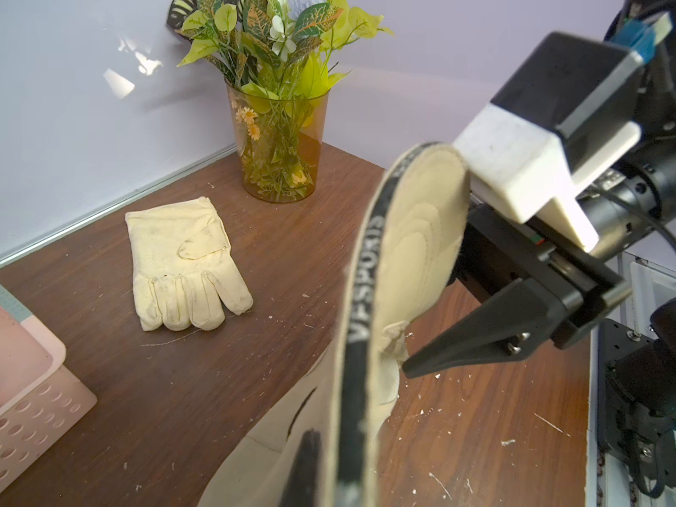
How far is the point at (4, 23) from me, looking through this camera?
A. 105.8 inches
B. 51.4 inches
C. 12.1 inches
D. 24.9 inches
C.

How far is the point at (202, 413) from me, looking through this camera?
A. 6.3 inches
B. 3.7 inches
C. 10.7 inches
C.

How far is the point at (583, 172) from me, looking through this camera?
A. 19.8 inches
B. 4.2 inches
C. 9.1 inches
B.

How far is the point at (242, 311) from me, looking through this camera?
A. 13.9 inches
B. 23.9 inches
A.

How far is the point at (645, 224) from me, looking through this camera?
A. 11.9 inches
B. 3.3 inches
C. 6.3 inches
C.

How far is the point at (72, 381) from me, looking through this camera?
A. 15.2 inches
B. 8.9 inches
B.

